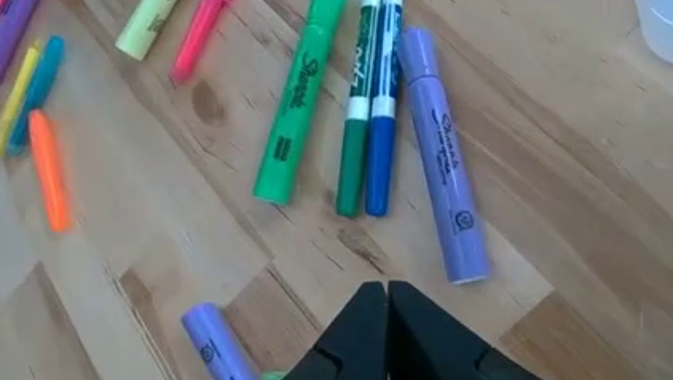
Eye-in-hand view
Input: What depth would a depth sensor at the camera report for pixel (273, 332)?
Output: I'd say 25.5 centimetres.
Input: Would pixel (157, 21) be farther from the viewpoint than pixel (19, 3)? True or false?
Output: False.
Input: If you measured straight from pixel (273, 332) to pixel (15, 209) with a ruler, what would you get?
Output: Roughly 22.2 centimetres.
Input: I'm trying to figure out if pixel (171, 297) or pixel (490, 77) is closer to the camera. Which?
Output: Pixel (490, 77) is nearer the lens.
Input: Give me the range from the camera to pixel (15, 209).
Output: 35.5 centimetres, roughly.
